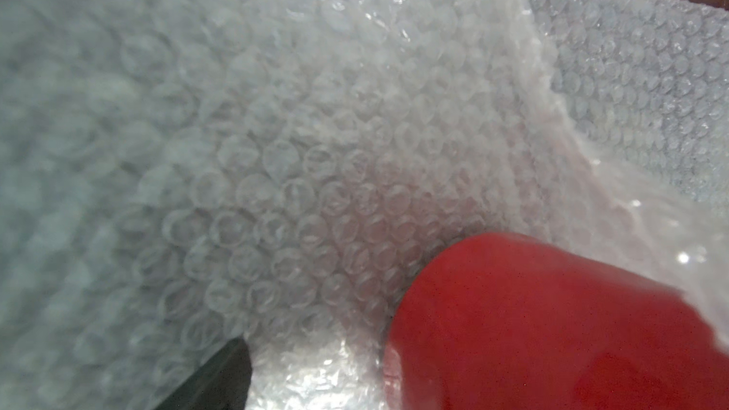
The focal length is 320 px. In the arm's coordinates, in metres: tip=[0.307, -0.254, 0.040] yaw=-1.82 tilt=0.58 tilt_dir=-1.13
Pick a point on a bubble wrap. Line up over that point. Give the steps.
Bubble wrap: pixel (254, 77)
Where the gripper would land: (375, 311)
Gap right in the picture ≈ -0.035 m
Gap up in the picture ≈ 0.074 m
Picture right, in the arm's axes = (cos(yaw), sin(yaw)) = (cos(-1.82), sin(-1.82)) = (-0.247, -0.969)
Picture up, in the arm's axes = (-sin(yaw), cos(yaw)) = (0.969, -0.247)
Move = gap right * picture right + gap up * picture up = -0.035 * (-0.247, -0.969) + 0.074 * (0.969, -0.247) = (0.080, 0.016) m
Goal = tip + move = (0.307, -0.254) + (0.080, 0.016) = (0.387, -0.238) m
Length of the move = sqrt(0.080^2 + 0.016^2) = 0.082 m
Lined up before moving (within 0.02 m)? 0.082 >= 0.02, so no
